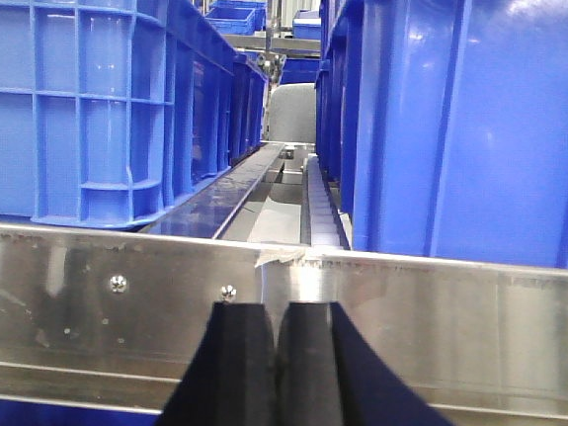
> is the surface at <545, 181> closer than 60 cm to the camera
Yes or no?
Yes.
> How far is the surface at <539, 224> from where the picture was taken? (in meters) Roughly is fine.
I'd estimate 0.26 m.
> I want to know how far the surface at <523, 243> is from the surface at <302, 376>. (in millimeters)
211 mm
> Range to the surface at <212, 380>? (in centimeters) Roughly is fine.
Around 8 cm.
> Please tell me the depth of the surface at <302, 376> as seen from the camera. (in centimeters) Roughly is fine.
Depth: 9 cm.
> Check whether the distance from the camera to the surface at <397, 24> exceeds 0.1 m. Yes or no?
Yes.
